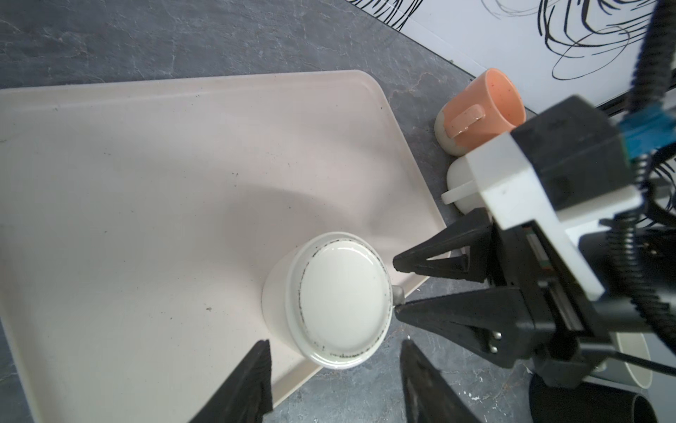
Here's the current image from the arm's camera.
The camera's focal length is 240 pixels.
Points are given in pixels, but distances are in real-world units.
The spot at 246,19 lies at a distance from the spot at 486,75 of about 12.5 inches.
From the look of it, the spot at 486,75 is 12.7 inches from the camera.
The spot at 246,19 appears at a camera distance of 11.0 inches.
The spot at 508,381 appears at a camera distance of 12.6 inches.
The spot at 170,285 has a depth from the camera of 7.2 inches.
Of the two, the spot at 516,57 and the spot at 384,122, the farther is the spot at 516,57.
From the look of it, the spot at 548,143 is 3.6 inches from the camera.
